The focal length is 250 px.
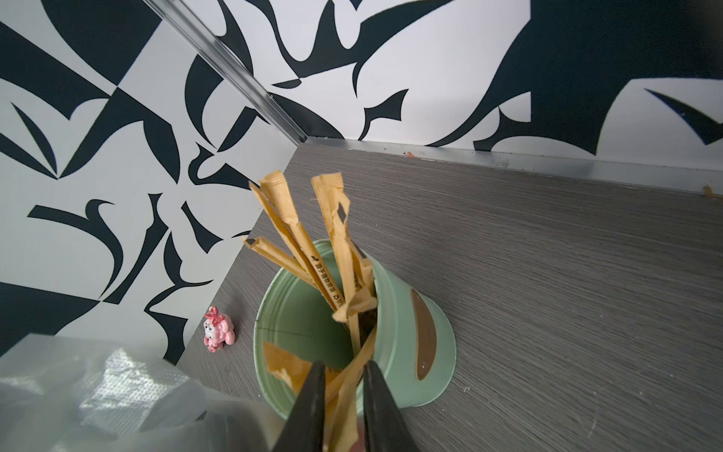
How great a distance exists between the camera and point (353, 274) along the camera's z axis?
13.5 centimetres

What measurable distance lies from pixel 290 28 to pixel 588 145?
366mm

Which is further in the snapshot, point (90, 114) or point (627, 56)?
point (90, 114)

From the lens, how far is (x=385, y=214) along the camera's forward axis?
36.7 centimetres

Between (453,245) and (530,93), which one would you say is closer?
(530,93)

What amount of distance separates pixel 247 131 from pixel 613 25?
0.556 metres

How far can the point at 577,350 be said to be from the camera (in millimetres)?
201

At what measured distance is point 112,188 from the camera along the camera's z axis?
0.433 metres

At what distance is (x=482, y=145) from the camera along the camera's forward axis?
0.327 m

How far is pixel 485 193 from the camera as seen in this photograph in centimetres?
29.6

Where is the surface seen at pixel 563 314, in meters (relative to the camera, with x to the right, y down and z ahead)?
(0.183, 0.069, 0.214)

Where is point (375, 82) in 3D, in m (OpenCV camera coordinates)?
(0.037, -0.181, 0.338)

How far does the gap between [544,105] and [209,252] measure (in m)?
0.618

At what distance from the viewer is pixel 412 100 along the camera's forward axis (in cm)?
33.0

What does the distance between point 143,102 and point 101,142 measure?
0.294 feet

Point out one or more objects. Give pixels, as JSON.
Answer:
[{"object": "mint-green holder", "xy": [395, 313]}, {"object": "brown paper stick", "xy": [351, 380]}]

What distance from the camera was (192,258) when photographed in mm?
548

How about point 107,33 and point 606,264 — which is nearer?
point 606,264
